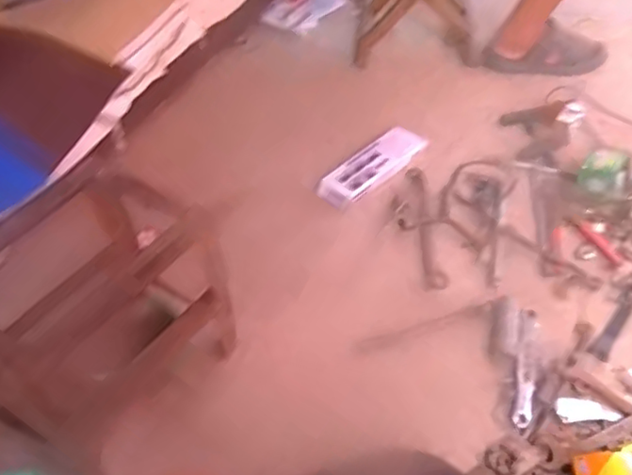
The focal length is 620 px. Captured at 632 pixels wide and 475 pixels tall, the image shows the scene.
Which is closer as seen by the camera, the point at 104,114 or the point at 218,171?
the point at 104,114

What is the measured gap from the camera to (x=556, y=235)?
1035 mm

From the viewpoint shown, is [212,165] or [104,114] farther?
[212,165]

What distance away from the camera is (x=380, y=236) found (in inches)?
42.44

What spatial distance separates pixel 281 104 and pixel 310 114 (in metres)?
0.064

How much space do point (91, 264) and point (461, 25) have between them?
0.997 m

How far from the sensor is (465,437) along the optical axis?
83.7cm

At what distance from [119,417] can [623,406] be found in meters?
0.705

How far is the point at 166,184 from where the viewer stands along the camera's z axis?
3.660 ft

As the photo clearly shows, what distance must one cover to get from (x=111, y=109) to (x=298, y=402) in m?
0.529

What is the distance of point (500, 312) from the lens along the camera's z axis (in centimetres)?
94.2

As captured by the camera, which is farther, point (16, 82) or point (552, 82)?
point (552, 82)

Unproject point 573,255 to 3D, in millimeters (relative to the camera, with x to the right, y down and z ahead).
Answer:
(424, 30, 1010)

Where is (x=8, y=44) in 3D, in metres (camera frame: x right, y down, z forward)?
(-0.531, -0.333, 1.071)

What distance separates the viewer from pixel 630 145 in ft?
3.803

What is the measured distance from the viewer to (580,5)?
1.603m

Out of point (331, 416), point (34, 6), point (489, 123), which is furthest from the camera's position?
point (489, 123)

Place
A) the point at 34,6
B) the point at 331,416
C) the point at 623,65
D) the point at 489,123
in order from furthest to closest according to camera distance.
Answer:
the point at 623,65 → the point at 489,123 → the point at 34,6 → the point at 331,416

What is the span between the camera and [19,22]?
108.8 centimetres

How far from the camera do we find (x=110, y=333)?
2.867 feet

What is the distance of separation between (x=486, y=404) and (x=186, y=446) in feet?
1.448

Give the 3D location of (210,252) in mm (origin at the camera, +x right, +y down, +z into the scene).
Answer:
(-132, 18, 773)

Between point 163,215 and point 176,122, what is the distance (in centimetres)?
43.1
